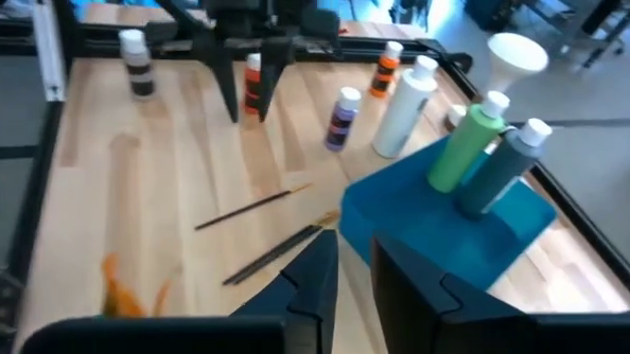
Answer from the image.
**Depth of the teal tray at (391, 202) from the viewer, in centimeters? Just the number.**
49.9

**how far sideways is the light green bottle from the tool tip
I need it in centimeters. Just the number. Count right as positive.**
+18.3

**Lateral offset direction of the teal tray relative to the TCP: left or right?**
right

**How far should the end effector advance along its axis to be level with the light green bottle, in centimeters? Just the number.**
34.2

